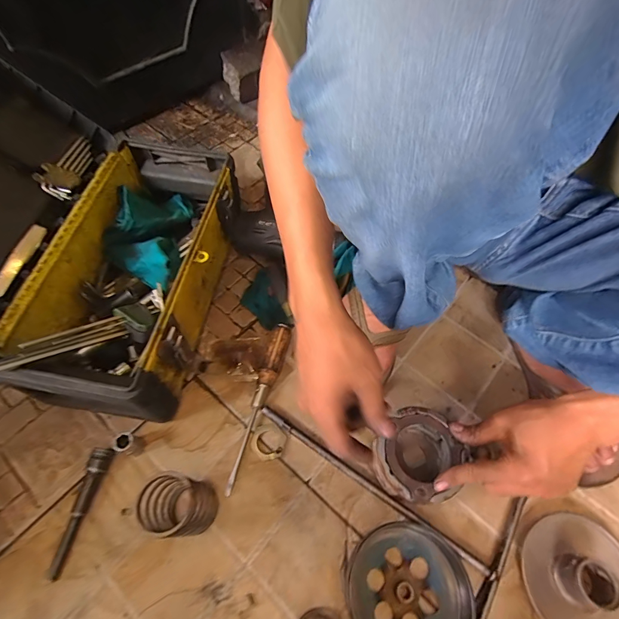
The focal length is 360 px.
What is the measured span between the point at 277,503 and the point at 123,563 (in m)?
0.167

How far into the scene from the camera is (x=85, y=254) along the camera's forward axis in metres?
0.481

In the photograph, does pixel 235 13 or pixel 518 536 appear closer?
pixel 518 536

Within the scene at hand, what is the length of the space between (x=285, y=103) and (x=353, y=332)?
0.209 metres

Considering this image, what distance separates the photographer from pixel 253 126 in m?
0.742

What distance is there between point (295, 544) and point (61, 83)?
76.7 centimetres

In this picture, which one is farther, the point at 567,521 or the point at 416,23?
the point at 567,521

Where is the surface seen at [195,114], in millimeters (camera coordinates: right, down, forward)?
(-240, -409, 755)

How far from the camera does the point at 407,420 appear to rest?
423mm

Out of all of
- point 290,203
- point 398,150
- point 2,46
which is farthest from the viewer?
point 2,46

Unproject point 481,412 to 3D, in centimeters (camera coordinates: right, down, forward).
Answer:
(22.2, 13.3, 46.4)

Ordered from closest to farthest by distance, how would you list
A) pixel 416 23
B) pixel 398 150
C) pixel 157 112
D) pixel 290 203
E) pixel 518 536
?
pixel 416 23 < pixel 398 150 < pixel 290 203 < pixel 518 536 < pixel 157 112

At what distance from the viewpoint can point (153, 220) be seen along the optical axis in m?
0.521

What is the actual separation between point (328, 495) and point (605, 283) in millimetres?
344

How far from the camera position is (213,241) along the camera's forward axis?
0.482m

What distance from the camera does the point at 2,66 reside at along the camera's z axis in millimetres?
440

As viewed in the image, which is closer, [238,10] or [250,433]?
[250,433]

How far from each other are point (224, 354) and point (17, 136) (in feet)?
1.273

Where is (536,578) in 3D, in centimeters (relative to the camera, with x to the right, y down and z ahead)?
(23.9, 28.2, 37.8)

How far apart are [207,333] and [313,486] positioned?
24.5 cm

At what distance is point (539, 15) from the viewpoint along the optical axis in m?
0.103

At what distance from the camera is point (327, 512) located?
1.321 feet

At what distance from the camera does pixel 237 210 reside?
1.725 feet
